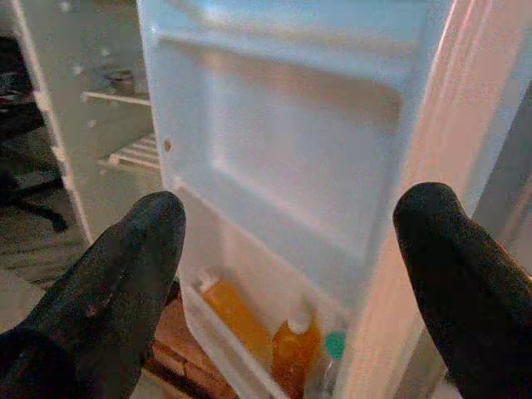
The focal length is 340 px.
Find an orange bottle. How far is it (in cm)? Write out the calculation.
Position in the image: (298, 337)
Opposite edges: (273, 344), (315, 359)
Apparent size = √((315 - 273)² + (359 - 344)²) = 45 px
Real size ≈ 5.6 cm
Distance from the camera = focal length · real size / apparent size = 340 · 5.6 / 45 = 42.3 cm
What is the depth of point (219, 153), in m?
0.427
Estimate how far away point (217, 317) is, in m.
0.498
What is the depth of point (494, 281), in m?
0.063
